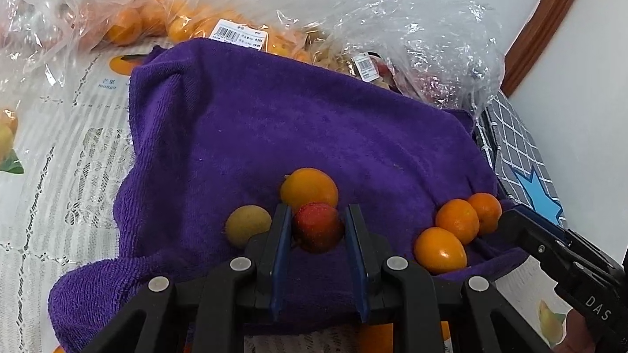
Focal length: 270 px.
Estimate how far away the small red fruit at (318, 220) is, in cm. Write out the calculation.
Actual size ≈ 2.2 cm
Opposite edges: (318, 202), (318, 253)
Size in the image = 253 - 202 = 51 px
Distance from the camera = focal length × actual size / size in the image = 270 × 2.2 / 51 = 11.6 cm
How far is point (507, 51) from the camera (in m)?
0.55
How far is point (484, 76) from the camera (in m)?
0.34
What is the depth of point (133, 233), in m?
0.09
